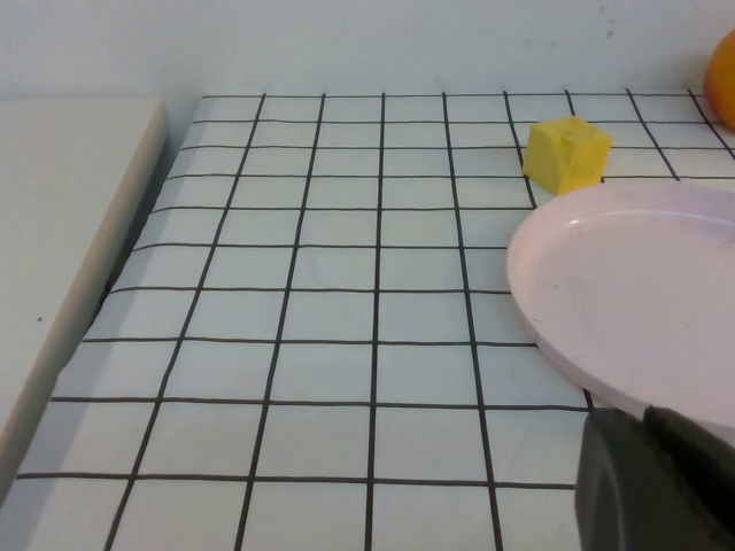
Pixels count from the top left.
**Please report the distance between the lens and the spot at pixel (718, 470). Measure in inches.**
4 in

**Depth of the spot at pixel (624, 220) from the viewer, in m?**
0.51 m

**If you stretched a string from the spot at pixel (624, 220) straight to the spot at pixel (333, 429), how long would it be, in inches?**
11 in

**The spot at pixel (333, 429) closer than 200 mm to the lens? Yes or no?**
no

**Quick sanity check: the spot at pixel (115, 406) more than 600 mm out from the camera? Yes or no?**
no

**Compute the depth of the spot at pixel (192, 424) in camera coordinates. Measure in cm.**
37 cm

